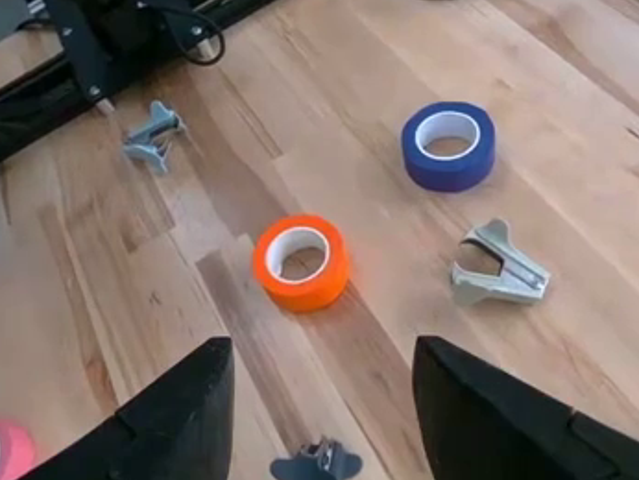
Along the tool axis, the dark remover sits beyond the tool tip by 15.3 cm.
